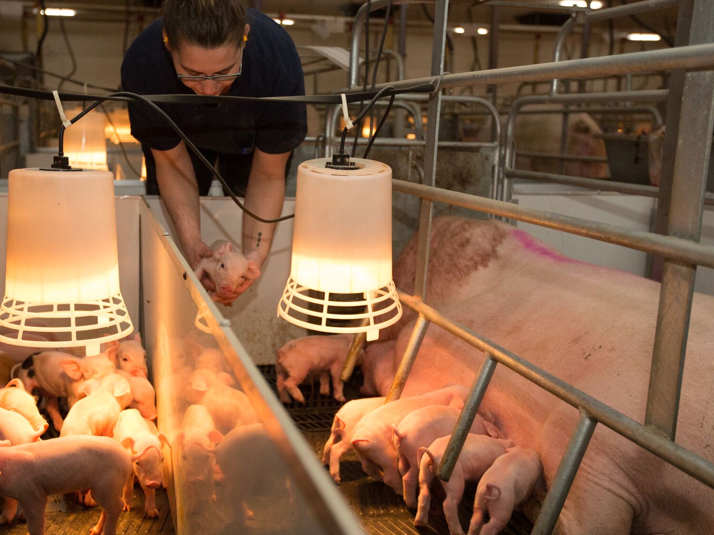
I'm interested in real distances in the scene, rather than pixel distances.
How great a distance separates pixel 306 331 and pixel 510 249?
84 cm

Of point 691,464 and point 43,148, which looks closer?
point 691,464

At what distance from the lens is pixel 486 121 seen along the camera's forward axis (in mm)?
6193

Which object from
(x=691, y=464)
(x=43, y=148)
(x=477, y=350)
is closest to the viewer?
(x=691, y=464)

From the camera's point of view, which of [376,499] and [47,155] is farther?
[47,155]

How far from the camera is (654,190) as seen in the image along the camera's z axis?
2280 mm

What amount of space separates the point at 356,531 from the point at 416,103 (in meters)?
3.66

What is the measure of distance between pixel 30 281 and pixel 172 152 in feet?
3.05

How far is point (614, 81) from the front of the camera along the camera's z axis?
1097 cm

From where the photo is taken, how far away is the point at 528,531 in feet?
4.98

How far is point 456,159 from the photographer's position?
9.34 feet

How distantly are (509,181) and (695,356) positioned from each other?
4.95 feet

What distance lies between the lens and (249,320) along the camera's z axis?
253 centimetres

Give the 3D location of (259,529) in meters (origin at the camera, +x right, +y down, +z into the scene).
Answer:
(-0.10, 0.26, 0.69)

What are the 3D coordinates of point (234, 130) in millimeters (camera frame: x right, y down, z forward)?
(-376, -423, 2132)

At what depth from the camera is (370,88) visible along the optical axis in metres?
1.85

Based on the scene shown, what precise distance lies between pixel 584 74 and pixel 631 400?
0.66 meters

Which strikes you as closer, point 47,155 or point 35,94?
point 35,94

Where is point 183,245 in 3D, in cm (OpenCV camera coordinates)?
(-54, -7, 215)

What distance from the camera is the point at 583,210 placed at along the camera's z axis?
3.06 metres

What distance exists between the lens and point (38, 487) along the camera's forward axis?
4.44ft

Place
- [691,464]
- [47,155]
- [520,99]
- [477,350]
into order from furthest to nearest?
[47,155]
[520,99]
[477,350]
[691,464]

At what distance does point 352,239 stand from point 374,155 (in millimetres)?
1513
